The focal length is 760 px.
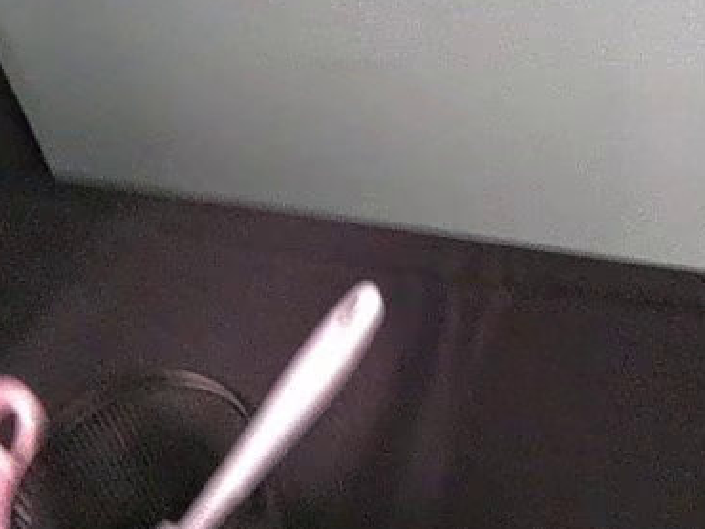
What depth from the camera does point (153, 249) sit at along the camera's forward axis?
1.674 feet

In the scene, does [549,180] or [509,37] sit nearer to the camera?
[509,37]

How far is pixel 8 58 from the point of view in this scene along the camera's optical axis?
3.110 feet

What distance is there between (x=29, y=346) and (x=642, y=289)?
36.6cm

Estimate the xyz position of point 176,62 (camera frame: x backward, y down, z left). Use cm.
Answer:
(-86.1, -23.0, 19.9)

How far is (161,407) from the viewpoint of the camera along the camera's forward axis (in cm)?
29.2

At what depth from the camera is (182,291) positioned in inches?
18.81

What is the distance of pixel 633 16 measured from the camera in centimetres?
65.6

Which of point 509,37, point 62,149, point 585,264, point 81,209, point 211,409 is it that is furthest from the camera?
point 62,149

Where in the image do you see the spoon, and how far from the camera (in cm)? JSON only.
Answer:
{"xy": [276, 419], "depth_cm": 22.5}

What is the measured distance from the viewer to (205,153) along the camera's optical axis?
0.941 metres

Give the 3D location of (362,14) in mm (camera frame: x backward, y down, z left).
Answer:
(-745, -246, -10)

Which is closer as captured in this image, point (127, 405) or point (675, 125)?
point (127, 405)

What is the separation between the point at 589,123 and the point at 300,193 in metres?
0.356

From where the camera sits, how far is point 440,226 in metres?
0.890

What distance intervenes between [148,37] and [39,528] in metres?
0.700

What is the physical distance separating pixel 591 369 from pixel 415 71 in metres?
0.453

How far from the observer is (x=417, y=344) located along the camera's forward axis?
16.61 inches
